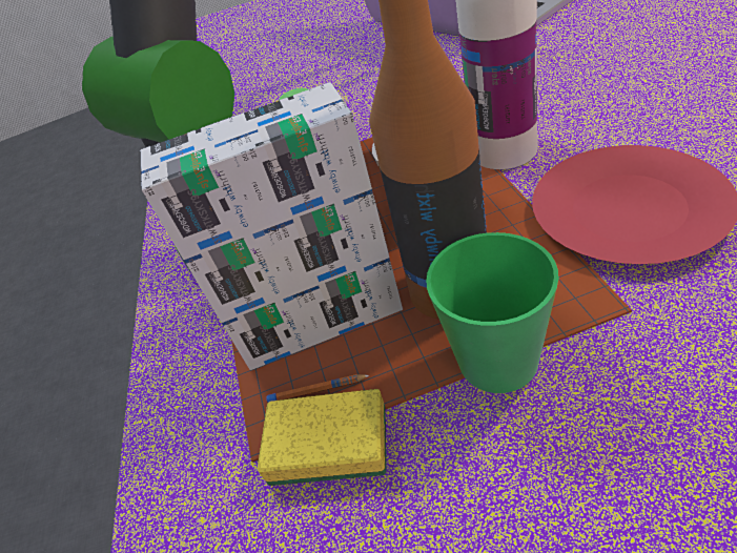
<question>How far away does the pencil seen at (315, 388) sit from the point where this was shot (centimetres)? Round it. Leave out the unit.</question>
<answer>47</answer>
<question>please estimate depth for the point at (493, 311)
Give it in centimetres. Round it. Leave out the unit.</question>
<answer>47</answer>
<question>Along the viewing direction, how far away is the bottle seen at (422, 129) (centimetres)? Round it. Leave out the unit.</question>
<answer>37</answer>
<question>Estimate the camera's range to the cup seen at (494, 293). Give it in centimetres. Round it. Leave out the unit.</question>
<answer>46</answer>
<question>Report the depth difference of the plate seen at (636, 204) with respect to the point at (372, 251). Give it in centimetres. Round it. Leave out the unit.</question>
<answer>8</answer>
<question>Tell me the distance between the camera and the point at (386, 270). Give it in centimetres. Round it. Leave out the unit.</question>
<answer>48</answer>
<question>Taking depth into account, what's the distance between the bottle seen at (422, 129) and the cup seen at (494, 293) (centimetres)? Round it. Leave out the unit.</question>
<answer>15</answer>
